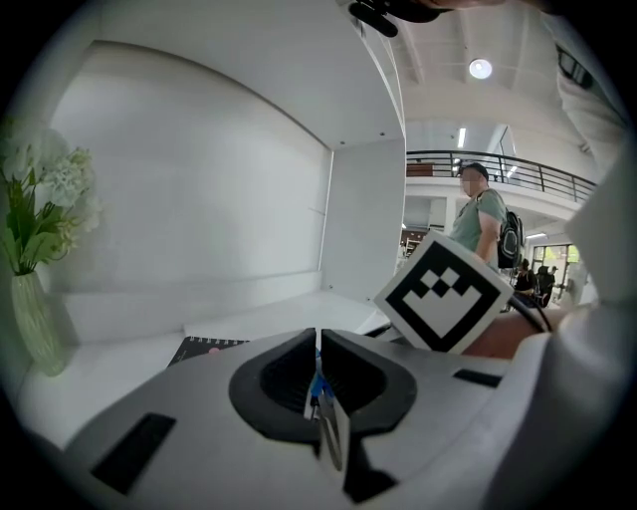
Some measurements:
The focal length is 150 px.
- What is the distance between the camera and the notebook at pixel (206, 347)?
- 15.6 cm.
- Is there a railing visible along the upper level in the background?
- Yes, a dark railing runs along the upper level.
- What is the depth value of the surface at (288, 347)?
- 7.4 cm.
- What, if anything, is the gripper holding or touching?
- A slim object with blue and metallic-looking parts
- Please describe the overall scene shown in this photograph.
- A gripper is positioned in front of a white, shelf-like enclosure, with a green vase of pale flowers on the left and a dark spiral-bound item lying on the white surface. A black-and-white patterned marker is visible on the right. Beyond it, a person in a green shirt with a backpack stands in a bright, high-ceilinged interior.
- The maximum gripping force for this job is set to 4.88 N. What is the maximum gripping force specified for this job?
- The maximum gripping force is 4.88 N.
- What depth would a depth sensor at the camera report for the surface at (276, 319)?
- 28.5 cm.
